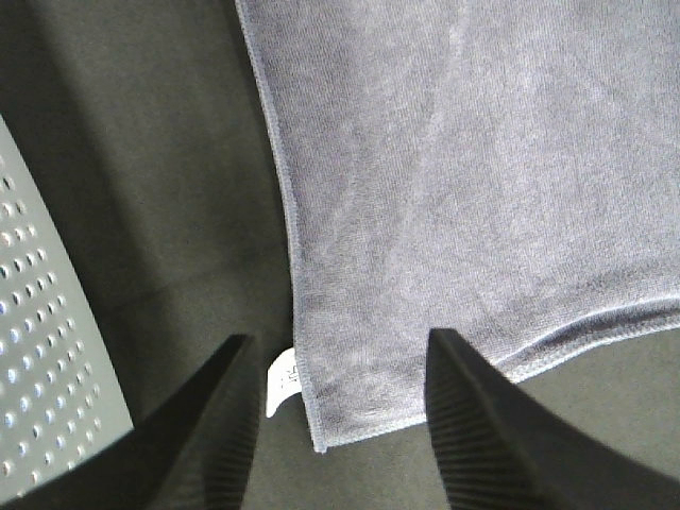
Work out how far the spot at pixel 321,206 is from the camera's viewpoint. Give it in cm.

25.9 centimeters

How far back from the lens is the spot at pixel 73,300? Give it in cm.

23.3 centimeters

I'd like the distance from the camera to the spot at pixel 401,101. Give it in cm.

25.5 centimeters

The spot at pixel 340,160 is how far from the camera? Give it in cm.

25.7 centimeters

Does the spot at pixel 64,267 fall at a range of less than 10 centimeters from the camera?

nope

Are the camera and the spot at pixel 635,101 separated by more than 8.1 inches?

yep

